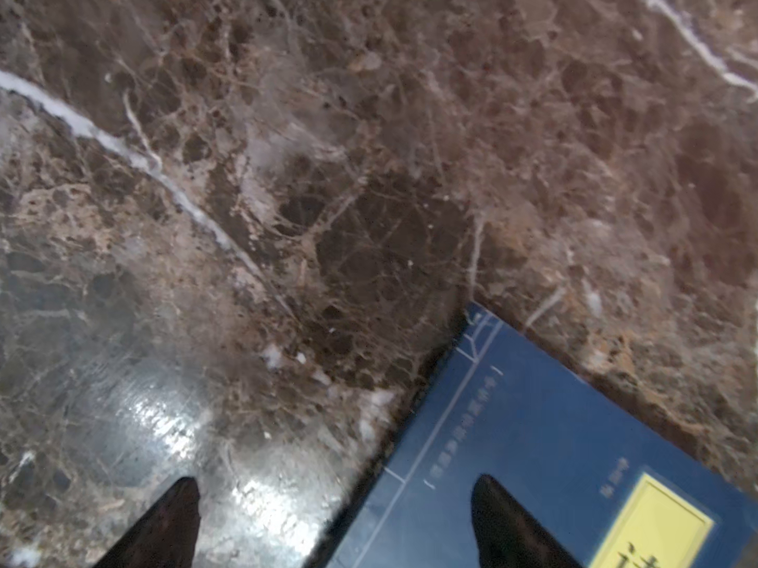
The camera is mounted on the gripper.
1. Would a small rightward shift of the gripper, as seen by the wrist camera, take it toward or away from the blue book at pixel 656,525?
Toward
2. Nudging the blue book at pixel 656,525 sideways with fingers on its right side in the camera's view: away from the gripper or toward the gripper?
Toward the gripper
